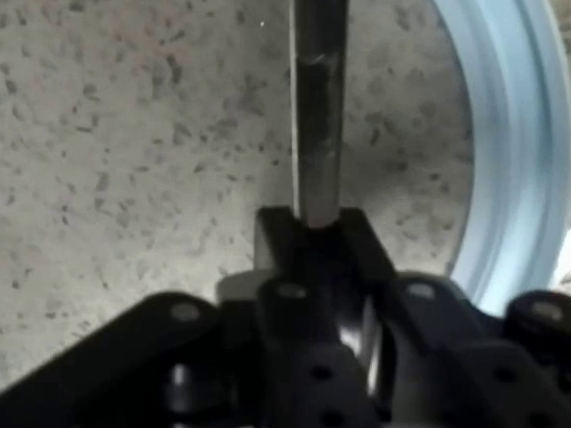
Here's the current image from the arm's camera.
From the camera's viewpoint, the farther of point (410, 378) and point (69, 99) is point (69, 99).
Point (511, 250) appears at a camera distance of 18.7 centimeters.
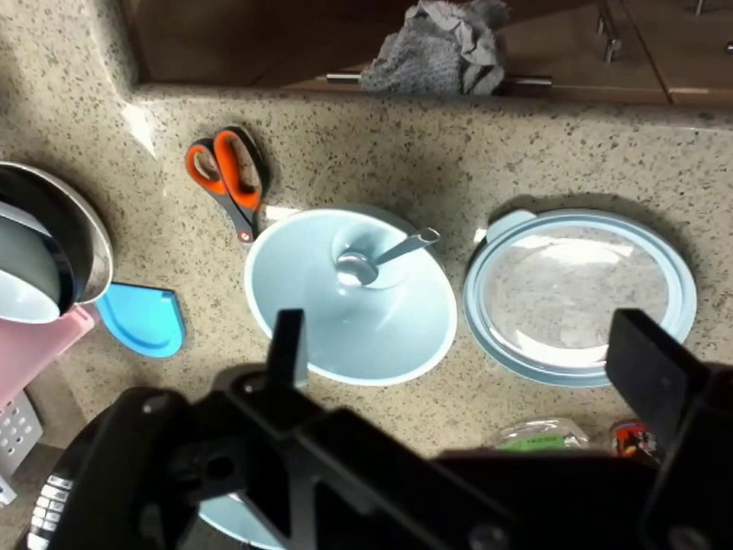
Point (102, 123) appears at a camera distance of 51.8 centimeters.
